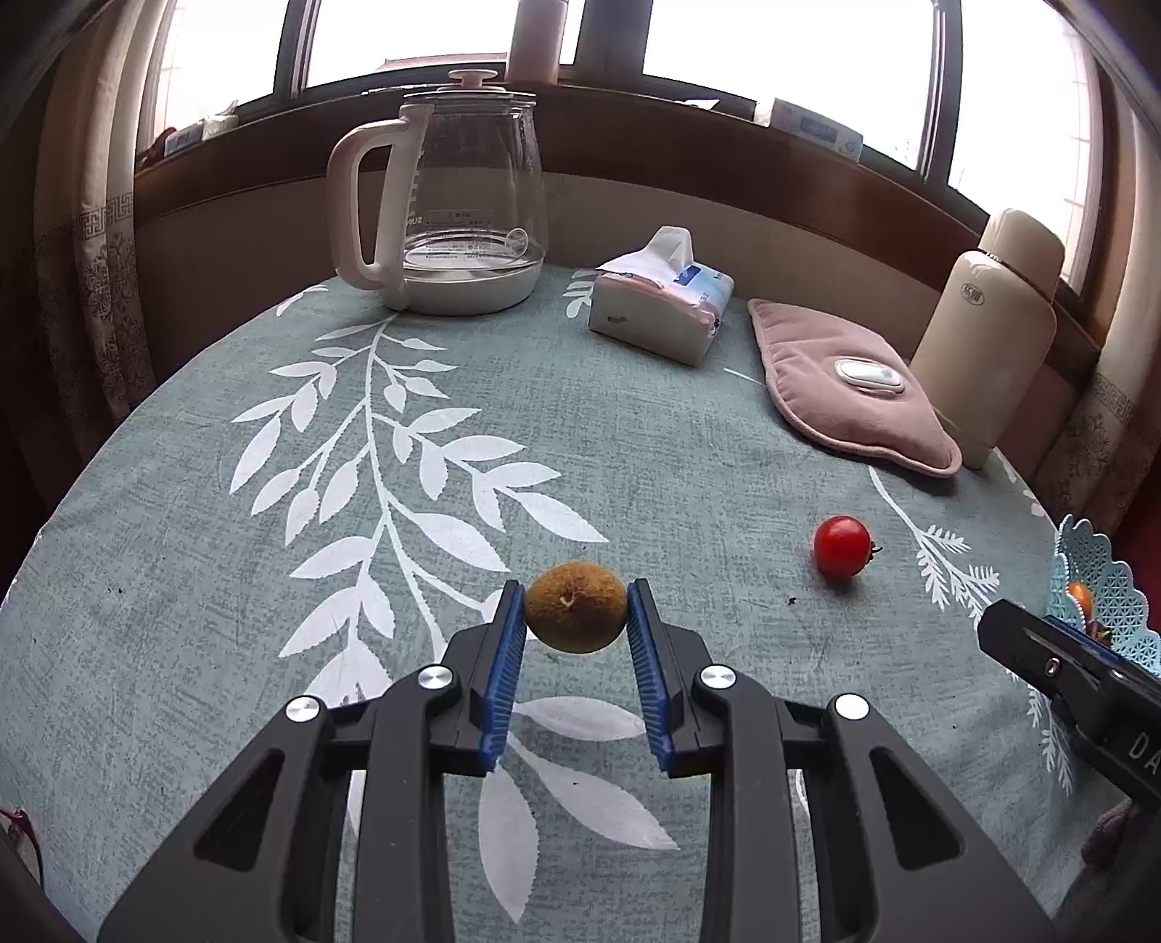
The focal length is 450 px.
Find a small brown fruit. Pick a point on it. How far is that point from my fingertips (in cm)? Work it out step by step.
Where the fingertips would meet: pixel (575, 595), depth: about 13.1 cm
Small brown fruit: pixel (574, 607), depth: about 10.8 cm
Ahead = object depth - fingertip depth = 10.8 - 13.1 = -2.3 cm
Right of the fingertips: about 0.0 cm
Down from the fingertips: about -0.3 cm
Distance = sqrt(ahead^2 + right^2 + down^2) = sqrt((-2.3)^2 + 0.0^2 + (-0.3)^2) = 2.3 cm
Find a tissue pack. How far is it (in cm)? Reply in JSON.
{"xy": [654, 299], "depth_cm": 29.8}
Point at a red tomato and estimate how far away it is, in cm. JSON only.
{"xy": [844, 545], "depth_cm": 17.4}
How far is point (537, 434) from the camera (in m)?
0.225
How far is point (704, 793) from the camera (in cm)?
11.1
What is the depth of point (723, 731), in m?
0.065
